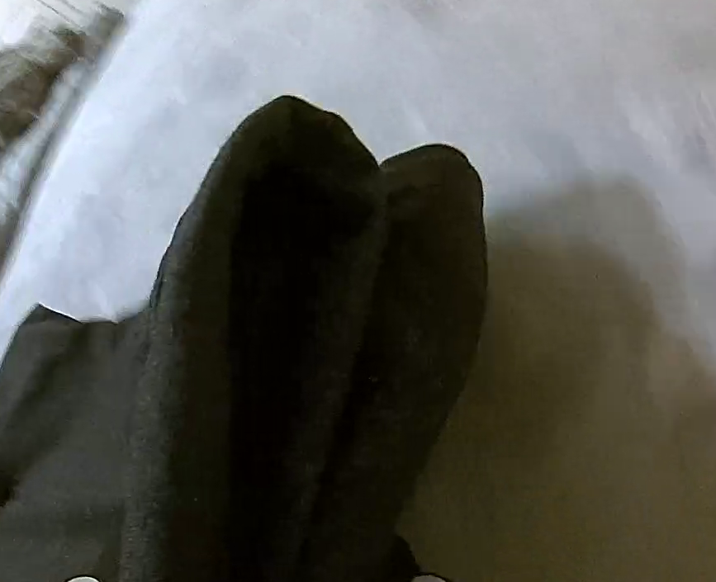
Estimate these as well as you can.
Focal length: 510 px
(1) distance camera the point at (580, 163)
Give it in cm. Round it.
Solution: around 18 cm
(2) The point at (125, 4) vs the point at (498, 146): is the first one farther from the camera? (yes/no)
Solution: yes
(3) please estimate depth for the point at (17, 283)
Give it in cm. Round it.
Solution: around 63 cm
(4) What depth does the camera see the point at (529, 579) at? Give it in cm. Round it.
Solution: around 12 cm
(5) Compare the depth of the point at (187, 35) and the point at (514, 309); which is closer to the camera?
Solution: the point at (514, 309)
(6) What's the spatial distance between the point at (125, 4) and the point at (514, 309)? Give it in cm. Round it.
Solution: around 251 cm
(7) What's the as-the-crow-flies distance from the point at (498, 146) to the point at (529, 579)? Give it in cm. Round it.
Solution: around 16 cm
